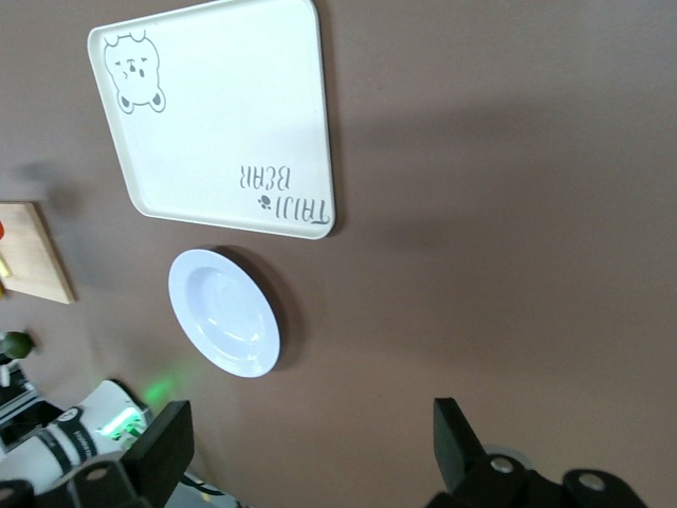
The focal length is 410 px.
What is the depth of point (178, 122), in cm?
54.6
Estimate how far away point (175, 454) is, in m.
0.133
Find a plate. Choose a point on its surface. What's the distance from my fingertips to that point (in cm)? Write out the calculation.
Where the fingertips would meet: at (314, 404), depth ≈ 16.4 cm
Plate: at (222, 309), depth ≈ 64.8 cm
Ahead = object depth - fingertip depth = 64.8 - 16.4 = 48.4 cm
Right of the fingertips ≈ -17.7 cm
Down from the fingertips ≈ 2.6 cm
Total distance = √(ahead² + right² + down²) = √(48.4² + (-17.7)² + 2.6²) = 51.6 cm
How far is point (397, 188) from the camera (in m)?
0.428
